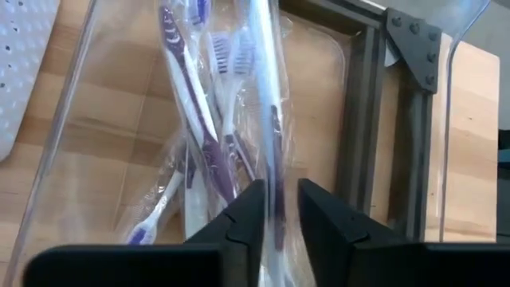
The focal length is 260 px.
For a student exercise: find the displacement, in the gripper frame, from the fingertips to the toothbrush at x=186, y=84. 5.0 cm to the left, 3.6 cm up and 4.6 cm forward in the hand's frame.
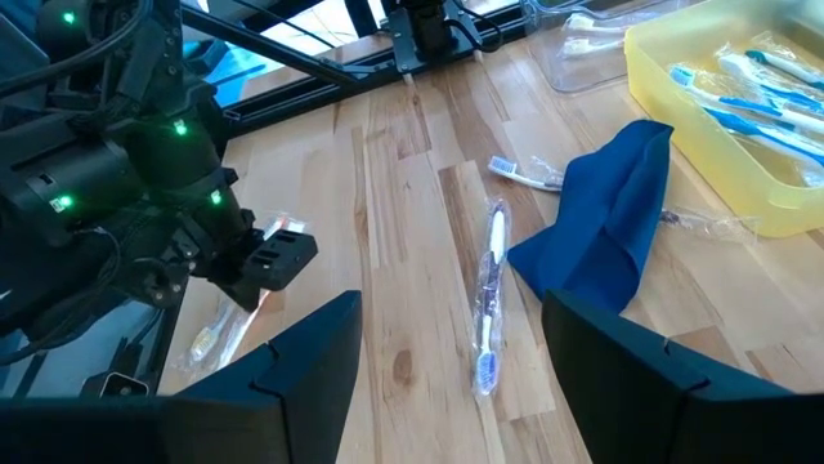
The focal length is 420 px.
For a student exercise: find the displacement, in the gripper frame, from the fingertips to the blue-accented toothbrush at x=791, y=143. 29.0 cm to the right, 0.5 cm up and 24.4 cm forward in the hand's frame.
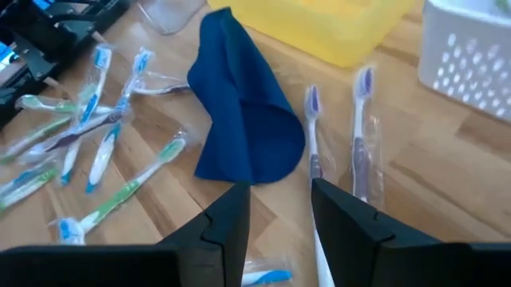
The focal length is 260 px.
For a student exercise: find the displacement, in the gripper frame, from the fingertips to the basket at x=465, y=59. 11.9 cm to the right, 4.9 cm up and 7.5 cm forward in the hand's frame.
